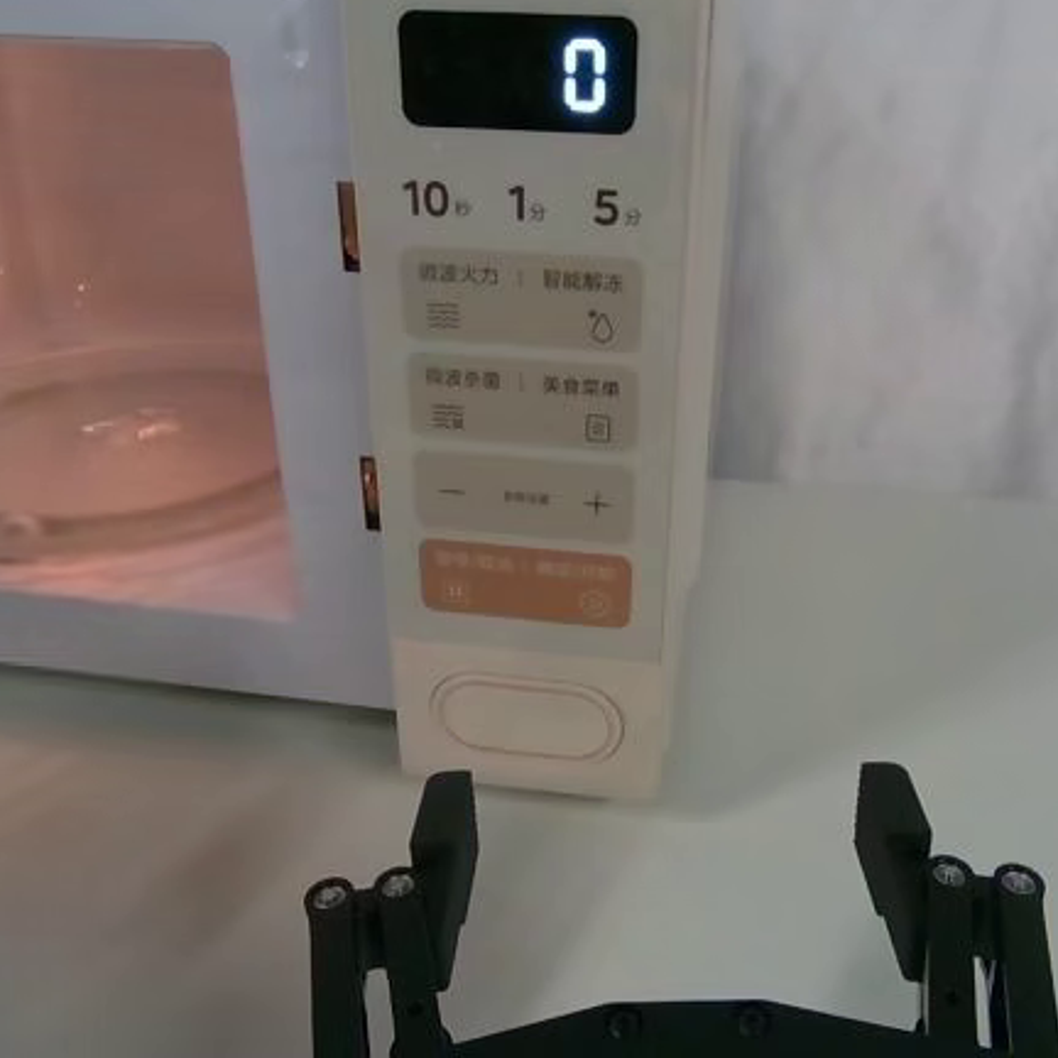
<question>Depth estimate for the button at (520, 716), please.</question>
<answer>I'd say 28.3 cm.</answer>
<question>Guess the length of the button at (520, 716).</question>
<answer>Roughly 5.8 cm.</answer>
